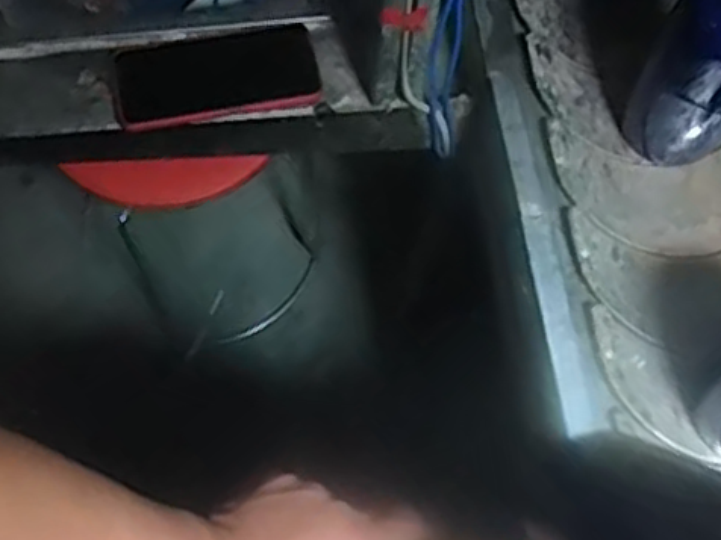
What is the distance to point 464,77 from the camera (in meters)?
0.785

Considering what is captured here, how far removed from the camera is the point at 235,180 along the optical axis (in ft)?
3.304

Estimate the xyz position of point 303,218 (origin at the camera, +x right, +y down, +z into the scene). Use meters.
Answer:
(-0.085, -0.076, 1.381)

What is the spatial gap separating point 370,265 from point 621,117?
65.3cm

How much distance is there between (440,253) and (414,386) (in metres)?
0.192

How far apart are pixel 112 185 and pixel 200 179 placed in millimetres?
94

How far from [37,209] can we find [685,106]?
40.63 inches

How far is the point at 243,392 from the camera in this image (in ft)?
4.542

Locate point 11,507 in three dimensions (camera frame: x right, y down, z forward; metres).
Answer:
(-0.144, 0.098, 0.378)

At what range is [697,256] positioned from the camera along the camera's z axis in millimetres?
722

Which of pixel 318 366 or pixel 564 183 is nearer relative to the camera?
pixel 564 183

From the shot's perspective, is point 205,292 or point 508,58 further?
point 205,292

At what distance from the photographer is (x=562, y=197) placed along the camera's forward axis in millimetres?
727

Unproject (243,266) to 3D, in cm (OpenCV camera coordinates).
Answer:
(-18.5, -0.5, 146.2)

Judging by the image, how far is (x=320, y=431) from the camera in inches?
53.63

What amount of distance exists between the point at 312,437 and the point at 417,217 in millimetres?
352

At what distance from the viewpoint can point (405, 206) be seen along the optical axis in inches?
52.77

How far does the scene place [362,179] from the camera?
53.24 inches

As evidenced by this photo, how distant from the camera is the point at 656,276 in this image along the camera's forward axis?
71.3cm

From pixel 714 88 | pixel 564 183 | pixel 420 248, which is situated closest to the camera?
pixel 714 88

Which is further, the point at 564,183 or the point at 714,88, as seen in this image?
the point at 564,183

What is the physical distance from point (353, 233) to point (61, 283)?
460mm

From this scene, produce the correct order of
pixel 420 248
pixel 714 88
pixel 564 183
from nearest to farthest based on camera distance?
pixel 714 88
pixel 564 183
pixel 420 248
